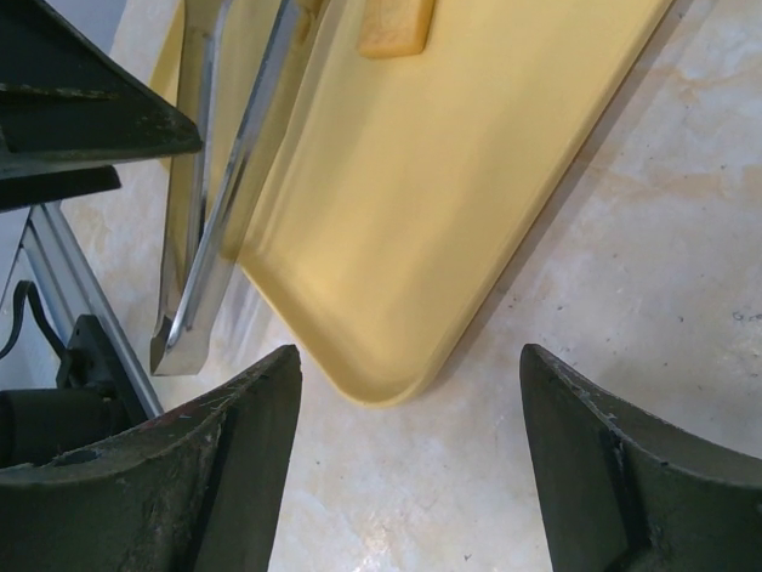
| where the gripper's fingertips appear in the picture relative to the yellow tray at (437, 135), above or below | below |
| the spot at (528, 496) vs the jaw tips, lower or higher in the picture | lower |
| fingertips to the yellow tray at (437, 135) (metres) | 0.100 |
